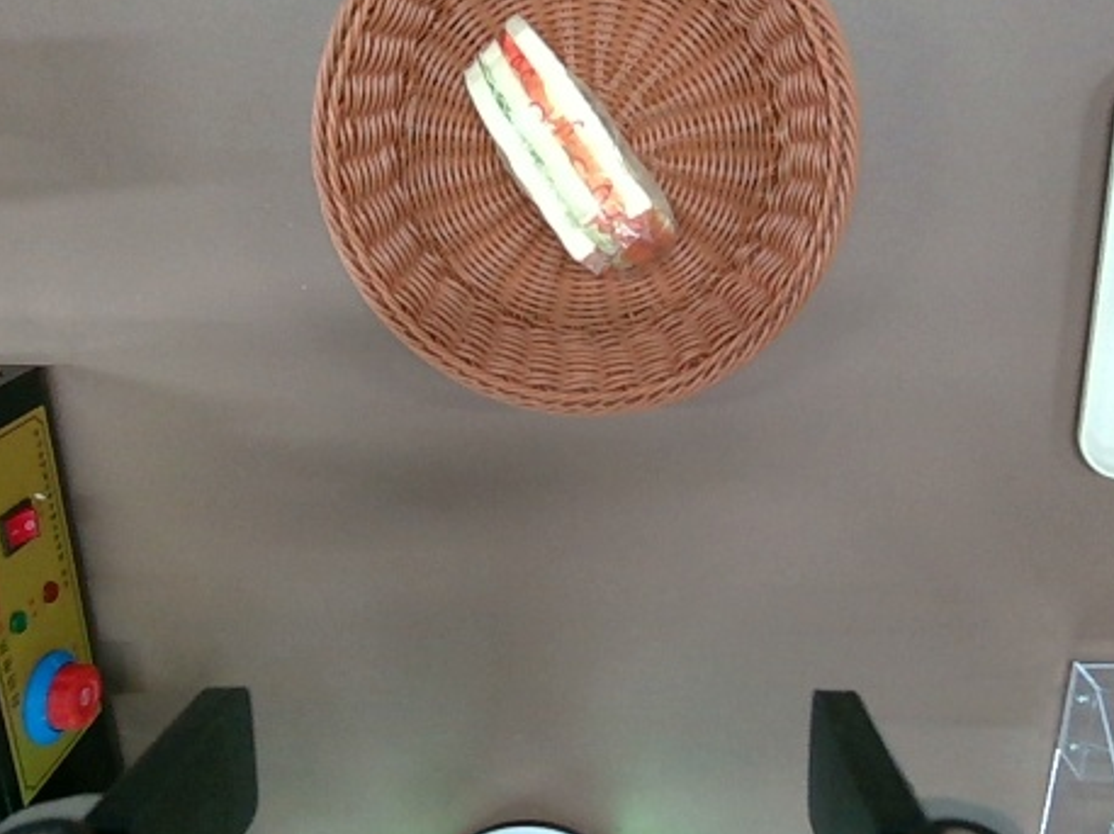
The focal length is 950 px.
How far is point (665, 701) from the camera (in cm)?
68.2
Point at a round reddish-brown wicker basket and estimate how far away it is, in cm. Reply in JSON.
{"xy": [434, 244], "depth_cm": 56.2}
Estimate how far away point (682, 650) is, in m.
0.668
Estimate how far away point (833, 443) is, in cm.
61.8
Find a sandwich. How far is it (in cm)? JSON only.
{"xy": [567, 147], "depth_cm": 46.1}
